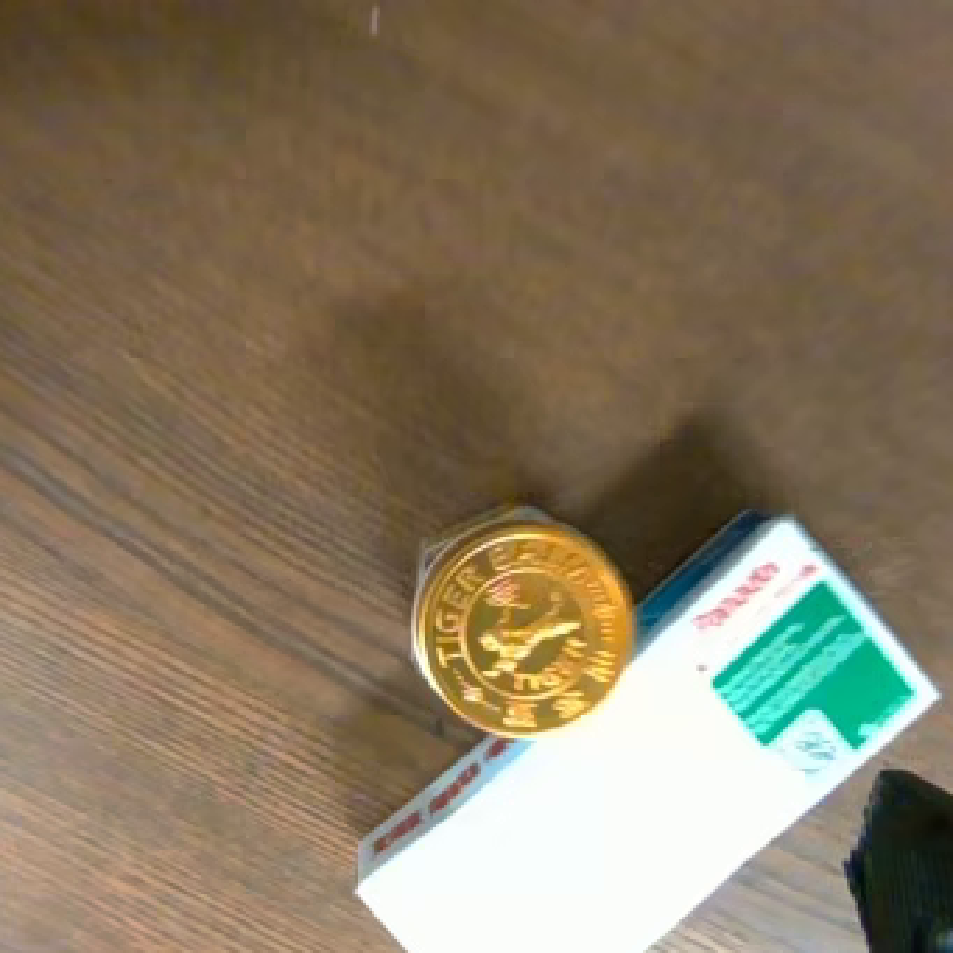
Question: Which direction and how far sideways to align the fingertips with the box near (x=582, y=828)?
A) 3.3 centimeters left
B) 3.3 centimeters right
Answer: B

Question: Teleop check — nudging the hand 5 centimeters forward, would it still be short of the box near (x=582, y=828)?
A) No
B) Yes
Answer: B

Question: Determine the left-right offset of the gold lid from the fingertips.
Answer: 1.8 centimeters right

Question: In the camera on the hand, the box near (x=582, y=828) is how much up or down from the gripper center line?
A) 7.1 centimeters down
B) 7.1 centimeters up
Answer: A

